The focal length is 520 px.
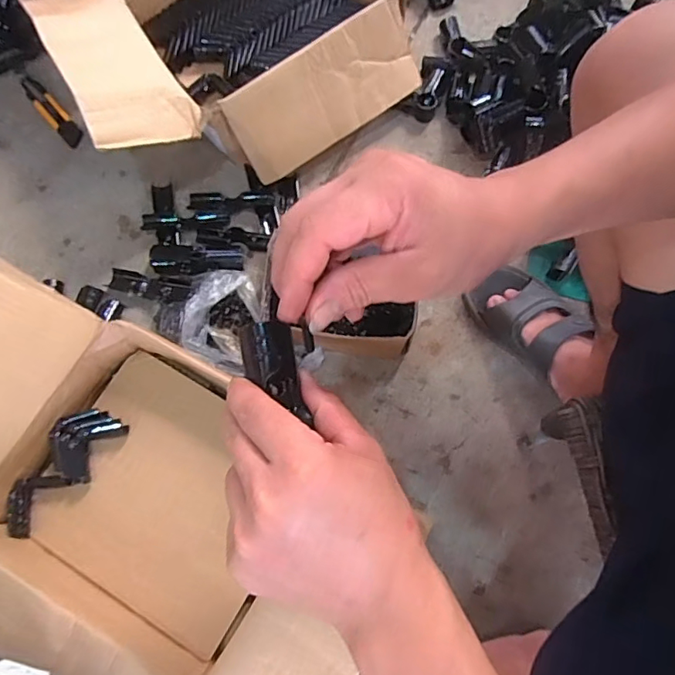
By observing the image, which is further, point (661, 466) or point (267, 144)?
point (267, 144)

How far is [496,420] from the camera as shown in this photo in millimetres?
714

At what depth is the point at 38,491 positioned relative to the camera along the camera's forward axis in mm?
652

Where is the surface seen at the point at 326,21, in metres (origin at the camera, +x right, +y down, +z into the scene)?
(-0.018, -0.502, 0.824)

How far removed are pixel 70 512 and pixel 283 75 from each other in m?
0.645

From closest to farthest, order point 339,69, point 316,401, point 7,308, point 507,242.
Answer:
point 507,242 < point 316,401 < point 7,308 < point 339,69

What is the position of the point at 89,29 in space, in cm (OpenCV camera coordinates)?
(-33.5, -41.5, 70.1)

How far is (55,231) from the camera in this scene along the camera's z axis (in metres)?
0.818

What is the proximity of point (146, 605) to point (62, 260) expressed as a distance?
512 mm

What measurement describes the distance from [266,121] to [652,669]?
734 mm

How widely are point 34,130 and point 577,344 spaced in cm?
91.0

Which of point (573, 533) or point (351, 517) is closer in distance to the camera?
point (351, 517)

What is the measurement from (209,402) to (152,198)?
34.9cm

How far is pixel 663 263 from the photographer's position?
40.5 cm

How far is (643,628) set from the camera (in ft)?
1.216

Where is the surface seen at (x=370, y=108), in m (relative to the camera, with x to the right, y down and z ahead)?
(0.051, -0.352, 0.799)

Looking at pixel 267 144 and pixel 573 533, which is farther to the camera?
pixel 267 144

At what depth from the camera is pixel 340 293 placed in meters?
0.269

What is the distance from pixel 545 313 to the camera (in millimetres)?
706

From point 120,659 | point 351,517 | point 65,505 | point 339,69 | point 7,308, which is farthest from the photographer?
point 339,69

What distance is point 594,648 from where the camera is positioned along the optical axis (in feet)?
1.214

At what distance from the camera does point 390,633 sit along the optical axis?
24.7cm
